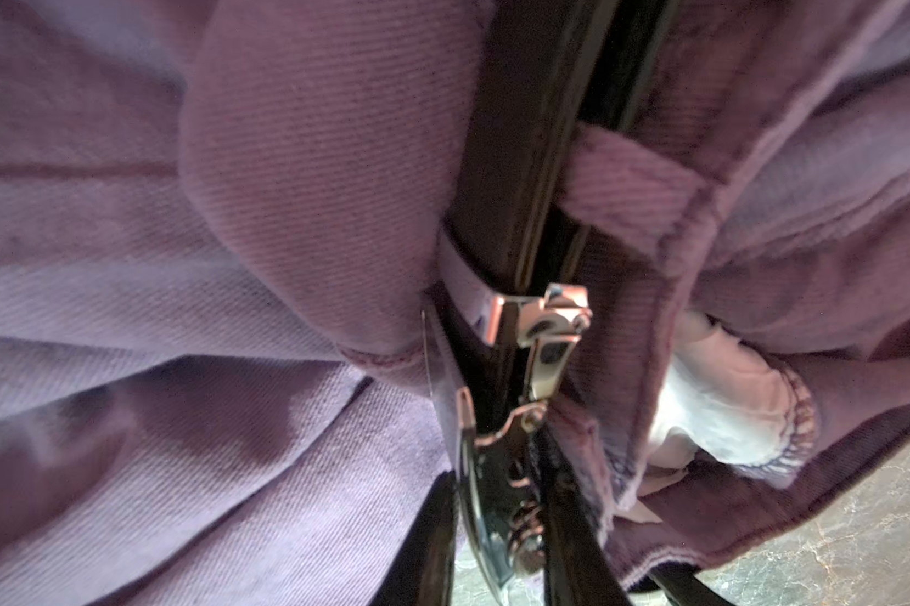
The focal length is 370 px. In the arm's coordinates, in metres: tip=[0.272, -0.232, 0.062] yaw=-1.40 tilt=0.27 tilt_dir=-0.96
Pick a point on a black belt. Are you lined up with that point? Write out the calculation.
Black belt: pixel (516, 304)
Where the gripper would land: (500, 488)
Gap right in the picture ≈ 0.001 m
Gap up in the picture ≈ 0.053 m
Picture right, in the arm's axes = (cos(yaw), sin(yaw)) = (cos(-1.40), sin(-1.40)) = (0.170, -0.985)
Picture up, in the arm's axes = (-sin(yaw), cos(yaw)) = (0.985, 0.170)
Move = gap right × picture right + gap up × picture up = 0.001 × (0.170, -0.985) + 0.053 × (0.985, 0.170) = (0.052, 0.008) m
New position = tip + move = (0.272, -0.232) + (0.052, 0.008) = (0.324, -0.224) m
Distance to move = √(0.052² + 0.008²) = 0.053 m
Lined up (within 0.02 m)? 0.053 ≥ 0.02, so no
